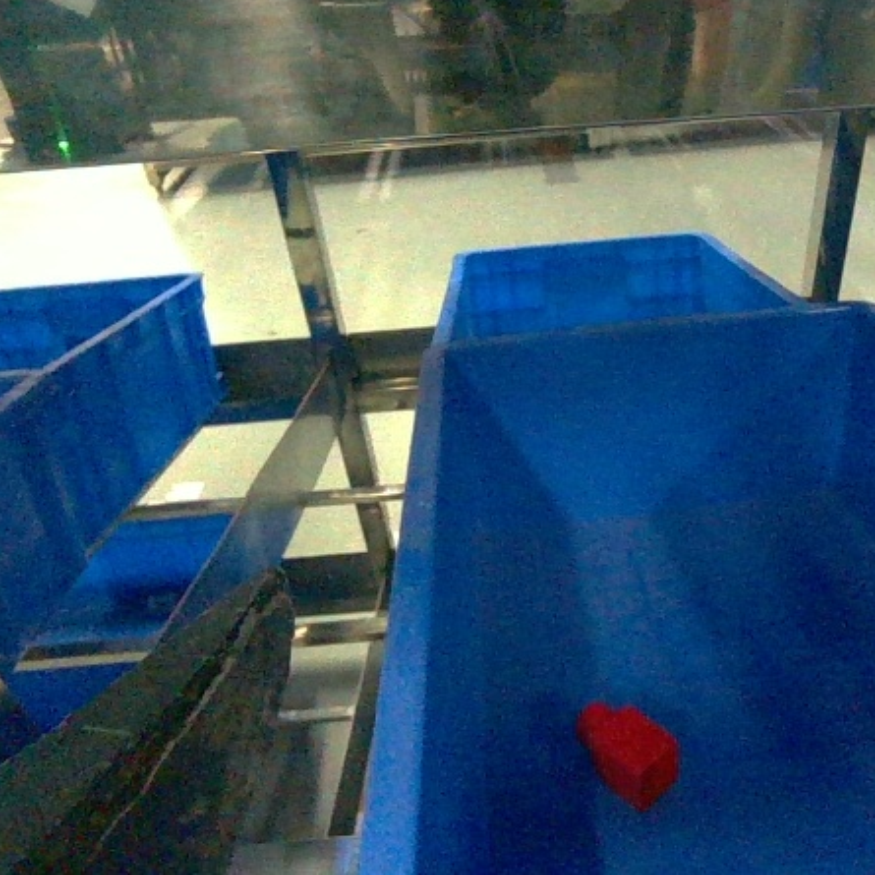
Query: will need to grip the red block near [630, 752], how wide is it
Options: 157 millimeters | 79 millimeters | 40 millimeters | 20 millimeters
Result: 40 millimeters
